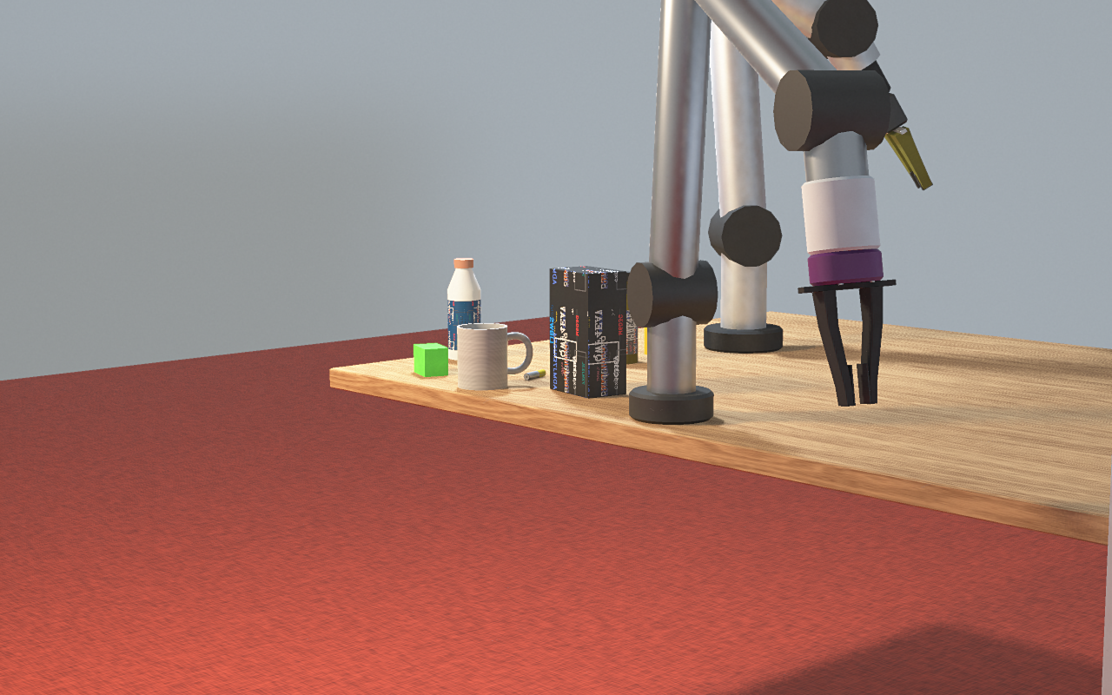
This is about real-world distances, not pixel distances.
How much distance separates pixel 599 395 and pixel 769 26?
2.160 ft

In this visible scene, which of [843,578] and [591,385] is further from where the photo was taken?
[843,578]

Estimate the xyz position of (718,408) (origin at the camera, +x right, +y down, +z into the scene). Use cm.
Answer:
(21.0, 7.9, 218.7)

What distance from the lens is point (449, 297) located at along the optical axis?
2.61 metres

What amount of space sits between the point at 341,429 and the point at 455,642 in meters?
2.35

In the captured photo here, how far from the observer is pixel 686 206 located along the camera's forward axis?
2.05 metres

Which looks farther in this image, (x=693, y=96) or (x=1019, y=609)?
(x=1019, y=609)

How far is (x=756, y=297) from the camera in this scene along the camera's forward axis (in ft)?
8.82

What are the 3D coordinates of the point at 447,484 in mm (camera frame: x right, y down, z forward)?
(-312, 394, 4866)

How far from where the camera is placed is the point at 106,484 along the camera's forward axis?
488.5cm

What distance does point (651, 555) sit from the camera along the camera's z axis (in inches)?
160.79

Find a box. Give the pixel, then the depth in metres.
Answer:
[587, 331], 2.254 metres

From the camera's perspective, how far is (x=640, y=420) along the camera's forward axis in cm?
209.5

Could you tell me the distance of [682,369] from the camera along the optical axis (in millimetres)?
2088

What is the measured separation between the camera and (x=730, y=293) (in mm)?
2695

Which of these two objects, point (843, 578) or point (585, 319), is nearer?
point (585, 319)

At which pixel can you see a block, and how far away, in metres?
(431,360), 2.453 metres

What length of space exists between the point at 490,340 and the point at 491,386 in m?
0.06

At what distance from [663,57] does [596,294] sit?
0.37 meters
